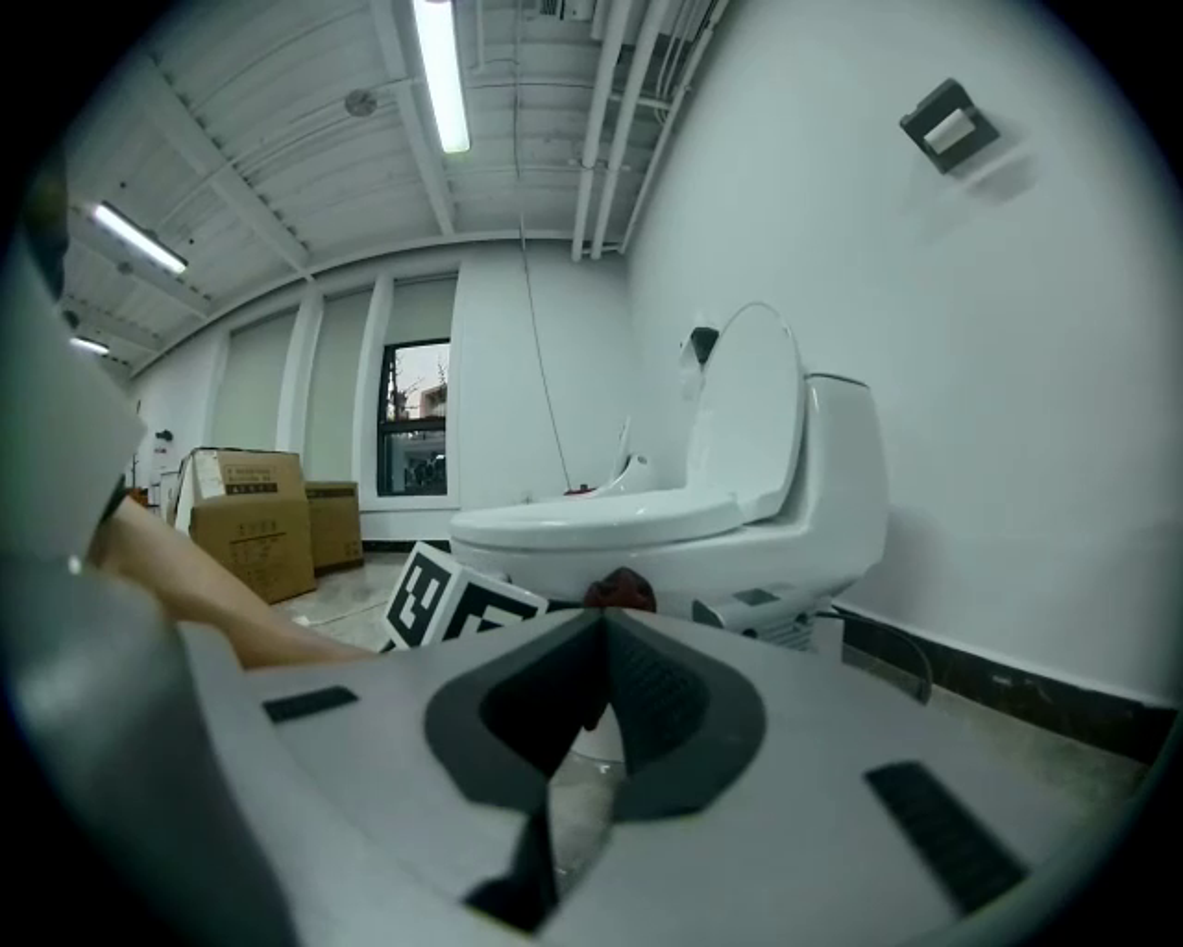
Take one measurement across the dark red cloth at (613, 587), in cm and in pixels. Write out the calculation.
Real size ≈ 6.6 cm
Endpoints: (589, 586), (654, 591)
Apparent size = √((654 − 589)² + (591 − 586)²) = 65 px
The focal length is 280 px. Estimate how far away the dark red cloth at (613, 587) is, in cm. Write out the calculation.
Distance from the camera = focal length × real size ÷ apparent size = 280 × 6.6 ÷ 65 = 28.4 cm
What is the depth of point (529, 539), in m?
0.302
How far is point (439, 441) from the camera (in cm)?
222.0
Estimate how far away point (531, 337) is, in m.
2.191
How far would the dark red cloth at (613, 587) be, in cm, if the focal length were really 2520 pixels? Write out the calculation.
Distance from the camera = focal length × real size ÷ apparent size = 2520 × 6.6 ÷ 65 = 255.9 cm
